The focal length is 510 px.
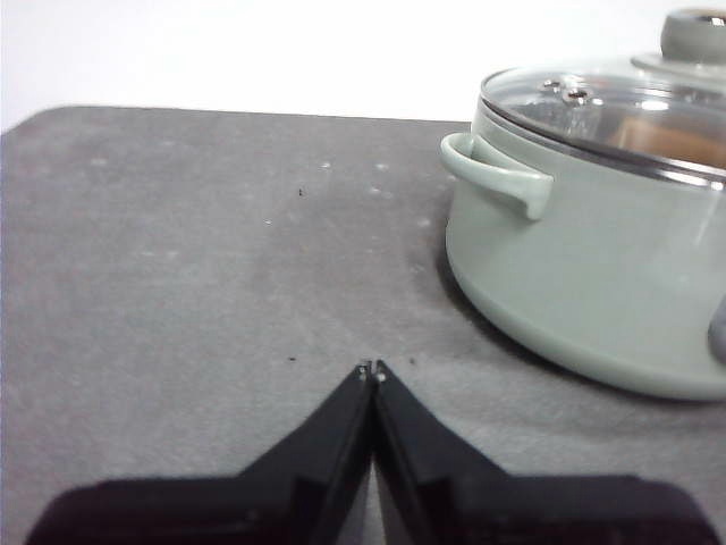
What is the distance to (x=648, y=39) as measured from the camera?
0.772 meters

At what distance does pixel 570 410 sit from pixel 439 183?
13.01 inches

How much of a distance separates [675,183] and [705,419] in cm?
14.7

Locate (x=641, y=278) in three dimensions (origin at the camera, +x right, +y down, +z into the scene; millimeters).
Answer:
(130, 3, 249)

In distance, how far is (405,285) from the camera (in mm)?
387

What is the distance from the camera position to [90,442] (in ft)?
0.820

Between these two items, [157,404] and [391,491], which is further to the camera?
[157,404]

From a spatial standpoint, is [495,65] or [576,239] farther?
[495,65]

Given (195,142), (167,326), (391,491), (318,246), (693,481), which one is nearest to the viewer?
(391,491)

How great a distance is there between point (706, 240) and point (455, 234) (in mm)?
154

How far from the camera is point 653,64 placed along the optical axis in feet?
0.983

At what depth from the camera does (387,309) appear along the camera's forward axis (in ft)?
1.180

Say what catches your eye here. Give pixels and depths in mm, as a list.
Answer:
- pot (590,261): 260 mm

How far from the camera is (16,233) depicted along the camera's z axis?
1.344 feet

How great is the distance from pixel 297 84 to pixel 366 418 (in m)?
0.713

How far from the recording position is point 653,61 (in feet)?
0.993

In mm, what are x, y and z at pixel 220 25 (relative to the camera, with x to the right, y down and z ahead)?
(-200, -329, 688)

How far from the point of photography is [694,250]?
235 millimetres
